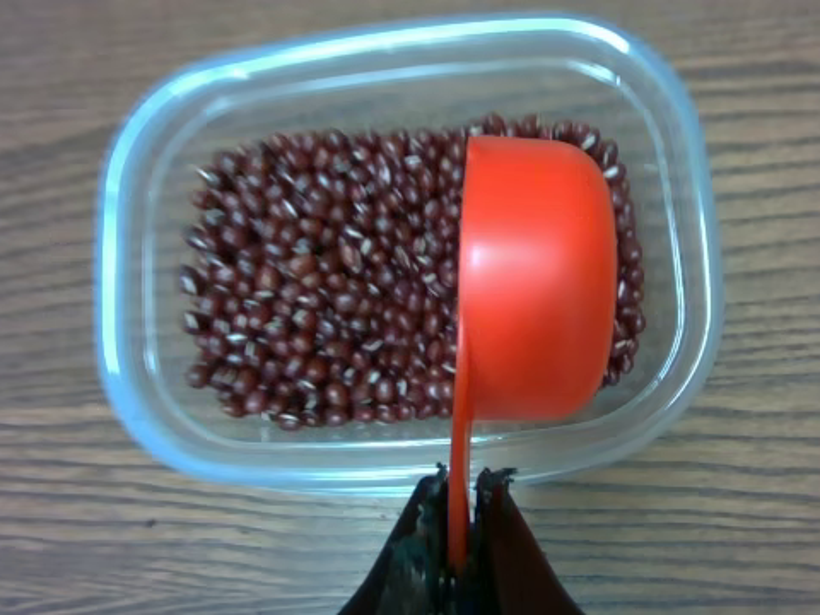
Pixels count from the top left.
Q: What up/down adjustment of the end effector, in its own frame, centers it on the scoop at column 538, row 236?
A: 1.6 inches up
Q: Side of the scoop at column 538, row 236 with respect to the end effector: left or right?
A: right
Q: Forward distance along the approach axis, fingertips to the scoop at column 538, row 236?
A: 0.9 inches
